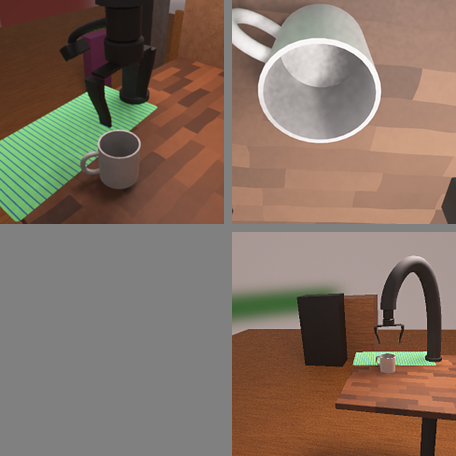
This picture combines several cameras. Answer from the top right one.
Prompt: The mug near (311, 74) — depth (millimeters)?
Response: 246 mm

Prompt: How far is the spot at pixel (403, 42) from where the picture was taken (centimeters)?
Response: 23.8 cm

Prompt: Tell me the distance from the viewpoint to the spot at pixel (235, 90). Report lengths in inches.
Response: 10.1 in

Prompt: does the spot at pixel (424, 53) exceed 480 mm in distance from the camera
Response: no

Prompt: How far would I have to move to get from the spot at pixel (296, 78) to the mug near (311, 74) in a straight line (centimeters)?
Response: 1.5 cm

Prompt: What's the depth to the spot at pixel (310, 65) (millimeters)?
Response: 241 mm

